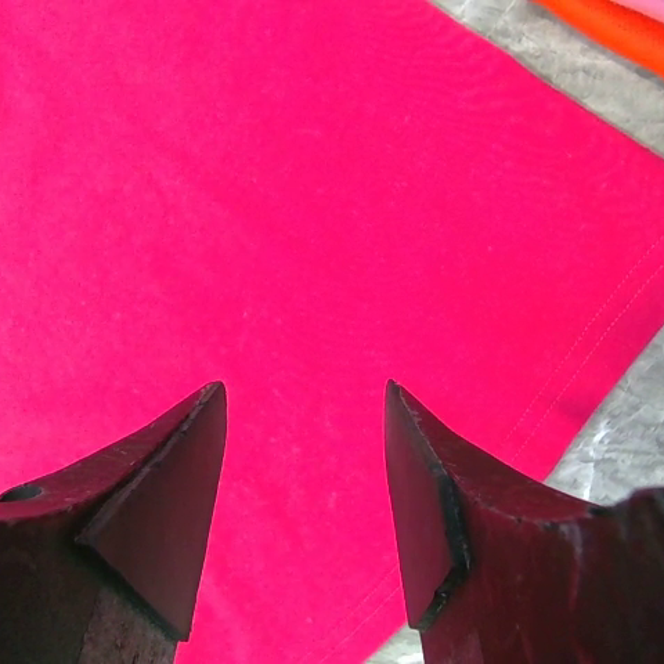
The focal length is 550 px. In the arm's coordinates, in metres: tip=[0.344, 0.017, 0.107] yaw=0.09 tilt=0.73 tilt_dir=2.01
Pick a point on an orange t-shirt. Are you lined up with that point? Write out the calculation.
Orange t-shirt: at (635, 31)
Going straight down, the gripper lands at: (377, 331)
Error right in the image ~ 0.087 m
Error up in the image ~ 0.108 m
Image right, in the arm's axes = (cos(yaw), sin(yaw)) = (cos(0.09), sin(0.09)) = (0.996, 0.090)
Image up, in the arm's axes = (-sin(yaw), cos(yaw)) = (-0.090, 0.996)
Move = error right * image right + error up * image up = 0.087 * (0.996, 0.090) + 0.108 * (-0.090, 0.996) = (0.077, 0.115) m
New position = tip + move = (0.344, 0.017) + (0.077, 0.115) = (0.421, 0.132) m
Length of the move = sqrt(0.077**2 + 0.115**2) = 0.138 m
Lined up (within 0.02 m)? 0.138 >= 0.02, so no
